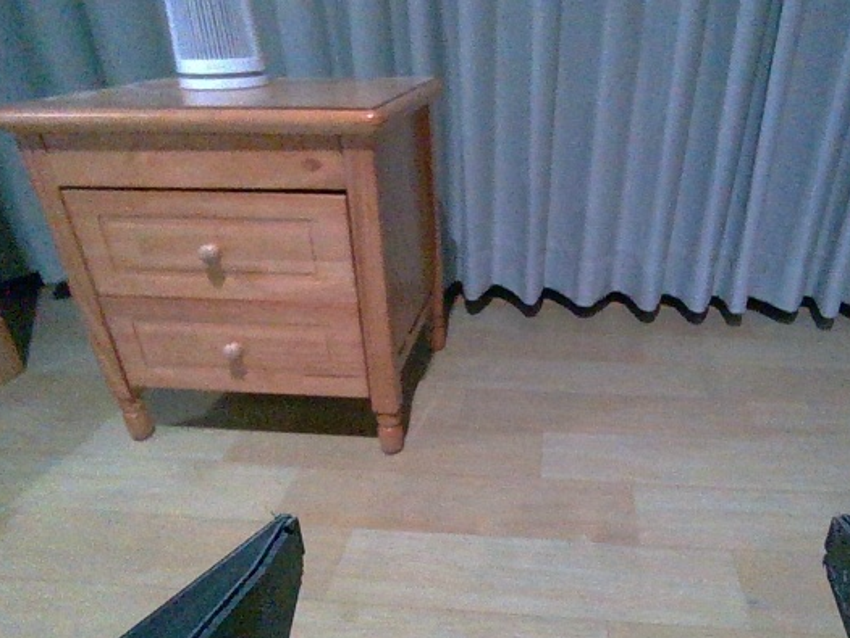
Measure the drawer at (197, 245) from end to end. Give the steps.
True size ≈ 35.5 cm
Edges: (80, 242), (350, 249)
Size in the image = √((350 − 80)² + (249 − 242)²) = 270 px
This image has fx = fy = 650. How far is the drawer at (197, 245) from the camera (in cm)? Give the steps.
Distance from the camera = focal length × true size ÷ size in the image = 650 × 35.5 ÷ 270 = 85.5 cm
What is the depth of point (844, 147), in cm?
104.3
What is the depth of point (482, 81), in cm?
108.4
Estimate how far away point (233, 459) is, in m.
0.998
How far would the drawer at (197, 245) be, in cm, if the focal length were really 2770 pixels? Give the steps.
Distance from the camera = focal length × true size ÷ size in the image = 2770 × 35.5 ÷ 270 = 364.2 cm
